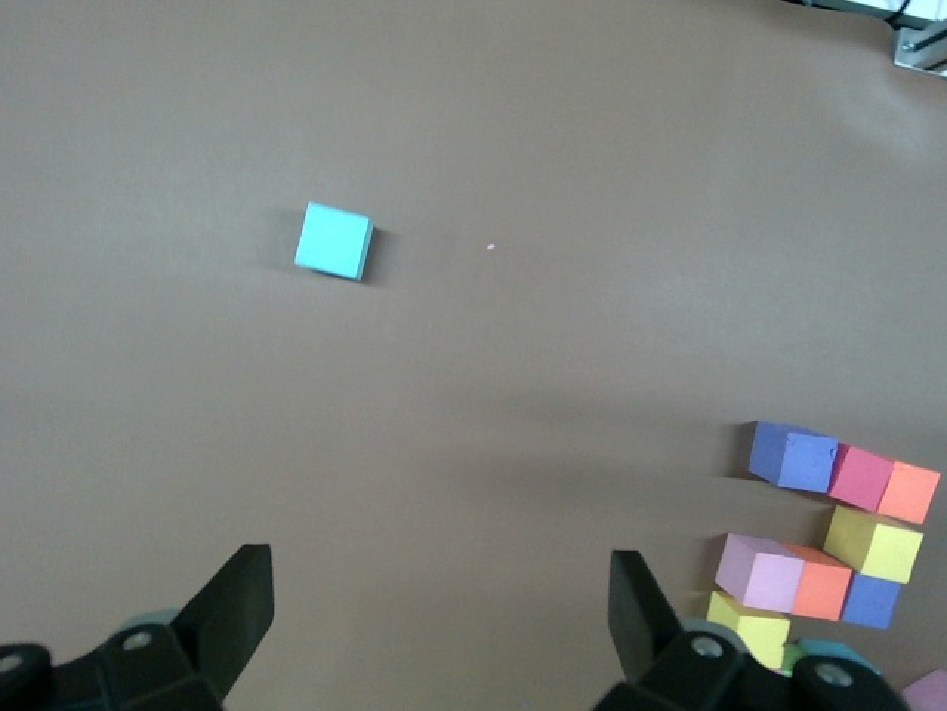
Question: If the robot clears objects from left to right in the image, which does it pick first, the blue block at x=336, y=236 or the red block at x=820, y=593?
A: the blue block
B: the red block
Answer: A

Question: In image pixel coordinates, with x growing rightward, does the purple-blue block at x=793, y=458 have a smaller x value than the blue block at x=336, y=236?
A: no
B: yes
Answer: A

Question: For a person standing where the camera is and facing the same way, which hand, right or left, is farther from the purple-blue block at x=793, y=458?
A: right
B: left
Answer: B

